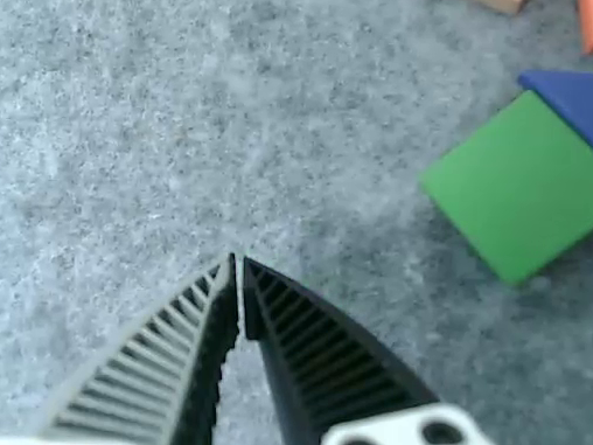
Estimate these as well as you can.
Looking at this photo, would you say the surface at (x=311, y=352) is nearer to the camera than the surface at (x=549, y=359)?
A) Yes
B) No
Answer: A
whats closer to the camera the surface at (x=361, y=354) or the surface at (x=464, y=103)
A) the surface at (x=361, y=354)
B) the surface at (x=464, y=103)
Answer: A
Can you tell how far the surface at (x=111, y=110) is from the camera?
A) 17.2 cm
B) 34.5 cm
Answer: A
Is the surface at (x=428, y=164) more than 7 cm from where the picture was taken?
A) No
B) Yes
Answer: B
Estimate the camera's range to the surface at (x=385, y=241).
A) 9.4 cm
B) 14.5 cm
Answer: B
